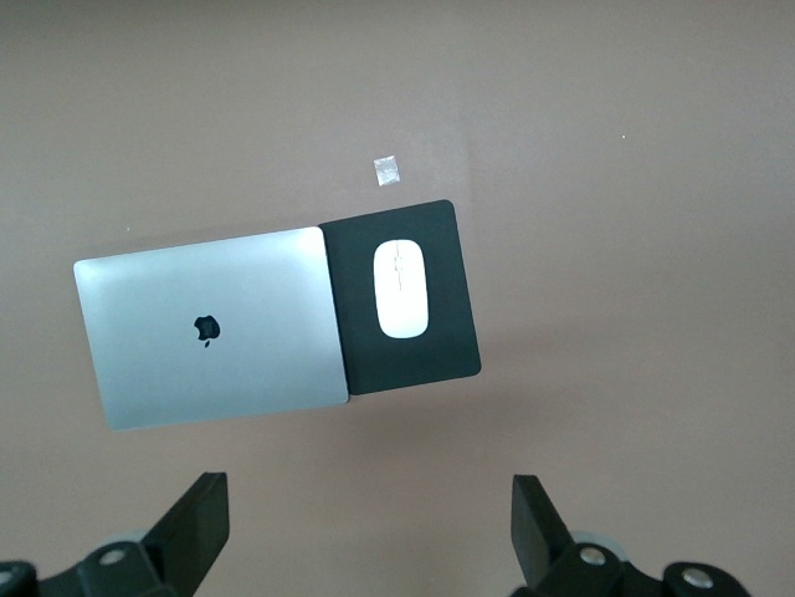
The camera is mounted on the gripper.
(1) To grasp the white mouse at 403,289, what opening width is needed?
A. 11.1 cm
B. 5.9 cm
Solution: B.
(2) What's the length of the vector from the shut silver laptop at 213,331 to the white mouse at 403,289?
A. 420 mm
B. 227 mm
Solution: B.
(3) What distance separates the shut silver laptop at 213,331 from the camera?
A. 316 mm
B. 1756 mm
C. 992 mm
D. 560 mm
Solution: D.
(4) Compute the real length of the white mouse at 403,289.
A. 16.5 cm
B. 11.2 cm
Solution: B.
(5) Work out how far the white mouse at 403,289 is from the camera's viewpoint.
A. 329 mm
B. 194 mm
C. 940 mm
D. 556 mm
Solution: D.
